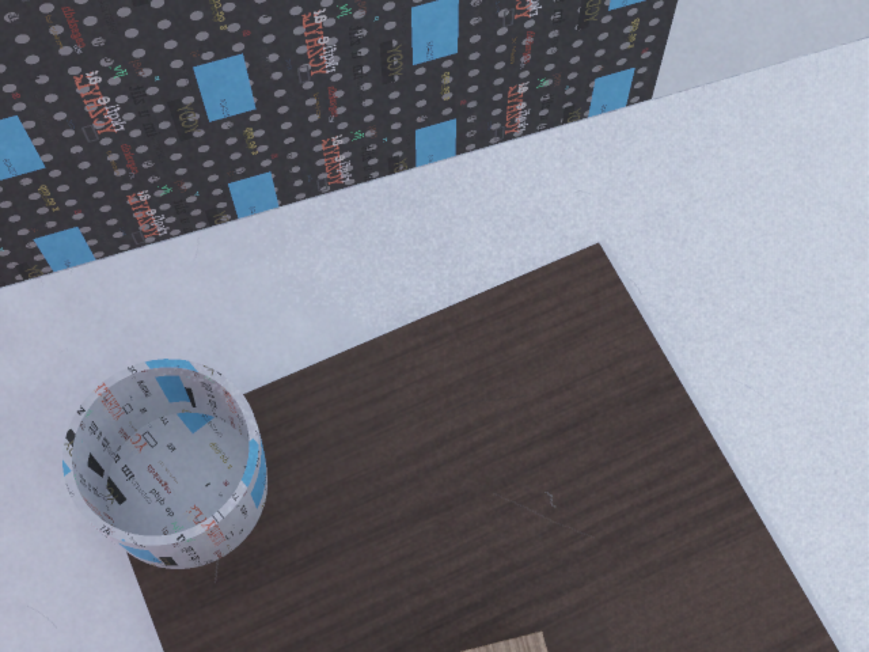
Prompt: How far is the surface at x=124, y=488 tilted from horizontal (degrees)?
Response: 0

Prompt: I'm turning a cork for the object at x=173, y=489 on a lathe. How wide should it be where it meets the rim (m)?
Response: 0.073

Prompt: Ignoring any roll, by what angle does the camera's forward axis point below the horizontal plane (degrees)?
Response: 66

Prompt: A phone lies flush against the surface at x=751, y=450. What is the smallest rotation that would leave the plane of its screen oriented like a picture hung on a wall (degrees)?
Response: 90

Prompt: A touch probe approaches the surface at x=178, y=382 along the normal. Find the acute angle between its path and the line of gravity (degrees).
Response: 88

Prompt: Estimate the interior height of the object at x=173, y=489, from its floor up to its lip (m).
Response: 0.049

